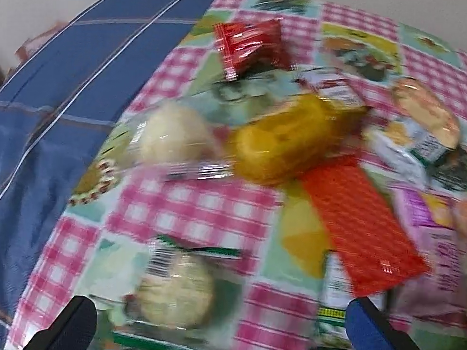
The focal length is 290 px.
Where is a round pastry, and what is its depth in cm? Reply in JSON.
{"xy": [177, 301], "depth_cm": 17.0}
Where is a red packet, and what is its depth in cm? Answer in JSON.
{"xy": [376, 252], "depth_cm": 16.4}
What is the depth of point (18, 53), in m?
0.626
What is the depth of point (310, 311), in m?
0.180
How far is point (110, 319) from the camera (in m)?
0.186
